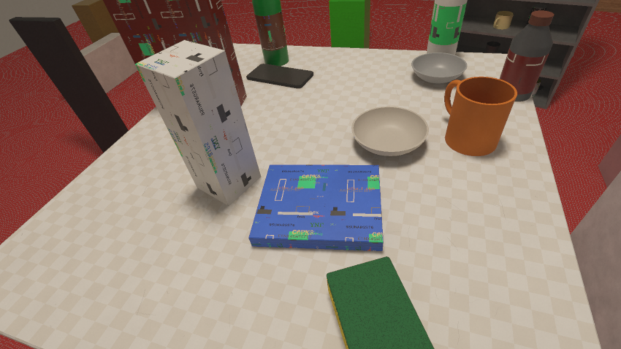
- camera depth of the phone located at 280,76: 716 mm
- camera depth of the mug located at 475,118: 448 mm
- camera depth of the box located at 320,208: 421 mm
- camera depth of the bowl located at 438,67: 680 mm
- camera depth of the surface at 154,39: 570 mm
- camera depth of the surface at 247,78: 732 mm
- the surface at 402,342 observed depth: 283 mm
